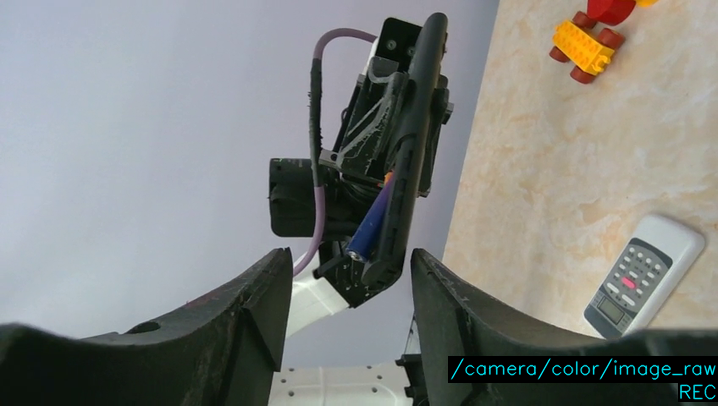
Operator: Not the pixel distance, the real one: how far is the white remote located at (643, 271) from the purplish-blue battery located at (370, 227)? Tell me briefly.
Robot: 13.1 inches
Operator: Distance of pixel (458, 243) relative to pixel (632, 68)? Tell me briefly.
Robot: Estimated: 15.3 inches.
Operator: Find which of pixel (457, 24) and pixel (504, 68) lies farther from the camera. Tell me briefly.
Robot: Pixel (457, 24) is further away.
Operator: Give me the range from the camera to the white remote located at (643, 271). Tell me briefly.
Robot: Roughly 13.5 inches from the viewpoint.
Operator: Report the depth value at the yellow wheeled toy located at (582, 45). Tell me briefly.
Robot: 17.7 inches.
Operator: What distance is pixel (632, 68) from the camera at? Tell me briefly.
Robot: Around 16.2 inches.
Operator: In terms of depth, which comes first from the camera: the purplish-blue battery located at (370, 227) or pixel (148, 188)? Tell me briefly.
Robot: The purplish-blue battery located at (370, 227).
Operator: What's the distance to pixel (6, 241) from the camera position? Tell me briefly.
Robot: 24.8 inches.
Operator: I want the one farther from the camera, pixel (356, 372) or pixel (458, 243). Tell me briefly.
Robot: It would be pixel (458, 243).
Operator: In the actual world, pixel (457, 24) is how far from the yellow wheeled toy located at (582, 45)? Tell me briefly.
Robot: approx 14.8 inches
